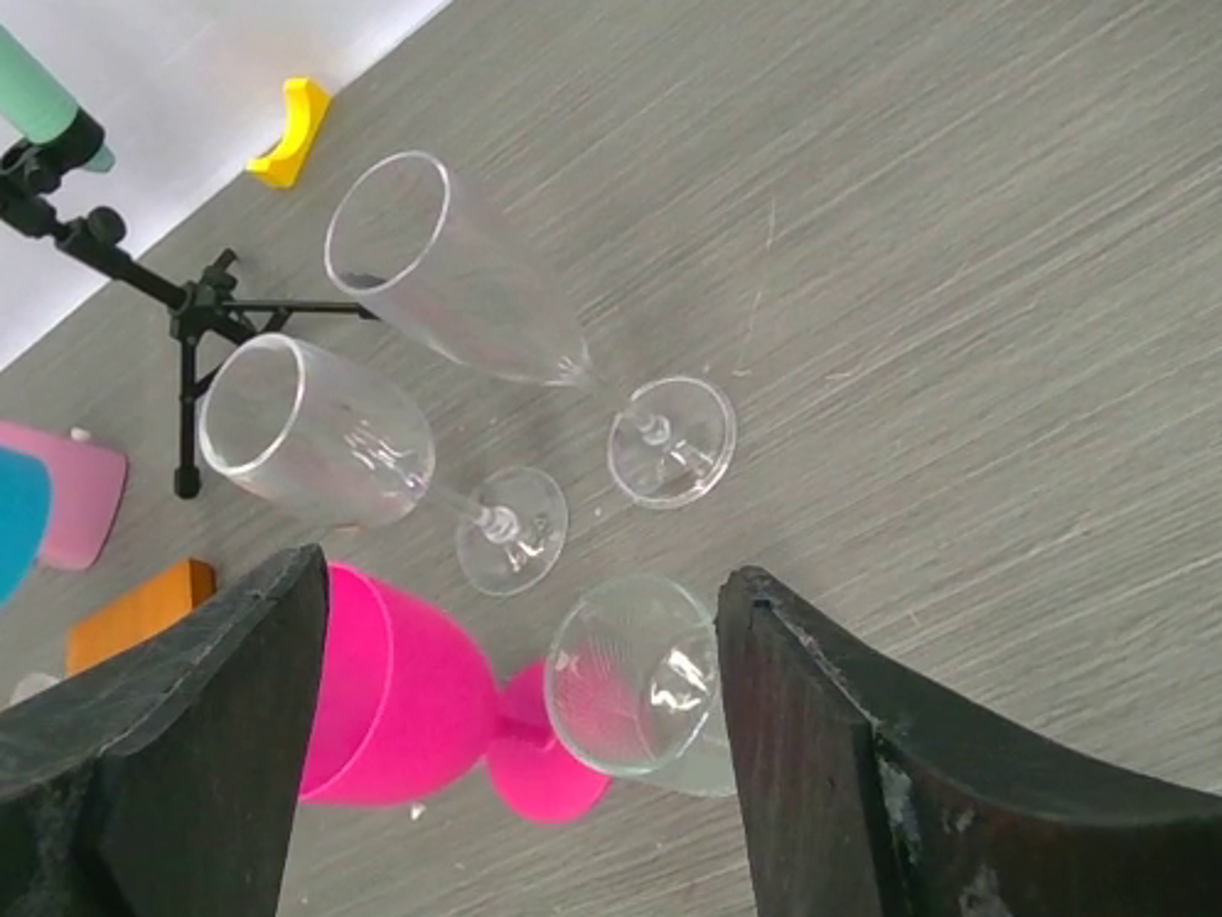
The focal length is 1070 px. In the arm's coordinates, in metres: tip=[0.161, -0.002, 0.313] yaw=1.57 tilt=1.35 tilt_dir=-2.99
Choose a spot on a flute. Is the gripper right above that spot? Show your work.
Flute: pixel (461, 276)
Going straight down, the gripper lands at: (1011, 798)
Offset right in the picture ≈ -0.103 m
Offset up in the picture ≈ 0.152 m
Picture right, in the arm's axes = (cos(yaw), sin(yaw)) = (cos(1.57), sin(1.57)) = (0.001, 1.000)
Picture up, in the arm's axes = (-sin(yaw), cos(yaw)) = (-1.000, 0.001)
Move = offset right × picture right + offset up × picture up = -0.103 × (0.001, 1.000) + 0.152 × (-1.000, 0.001) = (-0.152, -0.103) m
Goal = tip + move = (0.161, -0.002) + (-0.152, -0.103) = (0.009, -0.105) m
Length of the move = √((-0.152)² + (-0.103)²) = 0.184 m
Lined up (within 0.02 m)? 0.184 ≥ 0.02, so no
